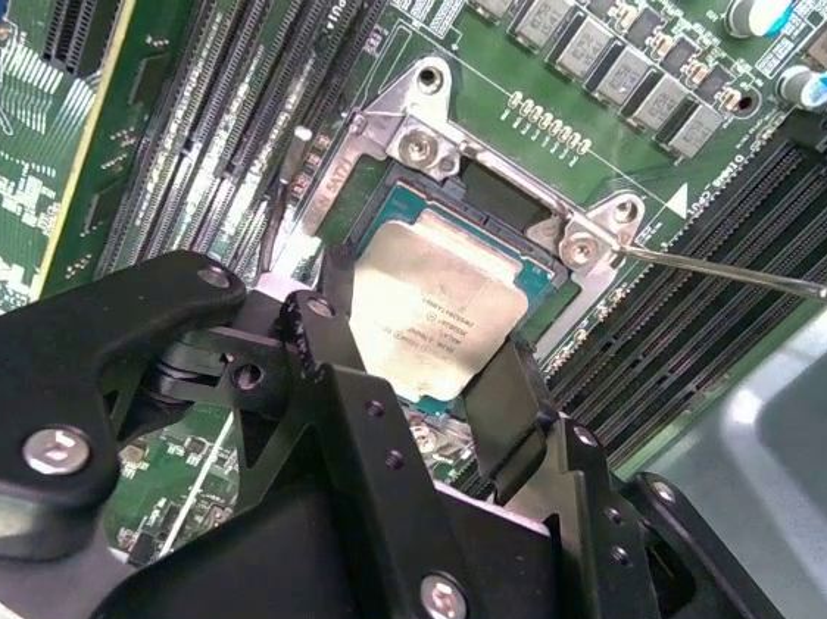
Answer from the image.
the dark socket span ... 2.3cm.
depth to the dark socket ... 13.9cm.
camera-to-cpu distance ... 14.6cm.
